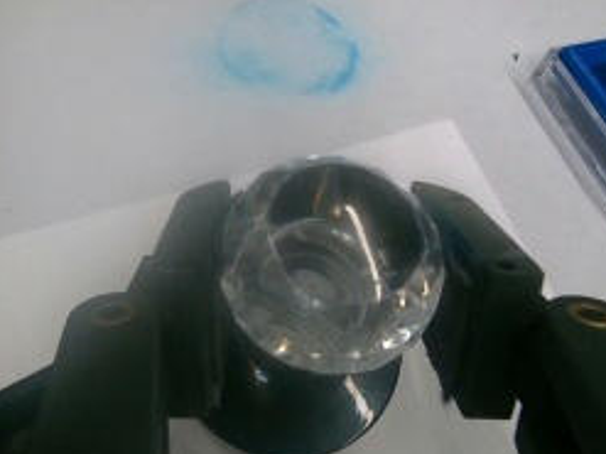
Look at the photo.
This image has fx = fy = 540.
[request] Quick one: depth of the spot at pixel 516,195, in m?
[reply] 0.169 metres
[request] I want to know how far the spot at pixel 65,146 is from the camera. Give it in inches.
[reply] 6.0 inches
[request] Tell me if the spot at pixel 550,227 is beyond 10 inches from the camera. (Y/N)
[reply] N
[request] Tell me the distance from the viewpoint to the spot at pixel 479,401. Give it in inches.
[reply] 3.3 inches
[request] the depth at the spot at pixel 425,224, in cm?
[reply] 9.0 centimetres
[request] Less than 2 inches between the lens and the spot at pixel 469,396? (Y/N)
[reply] N
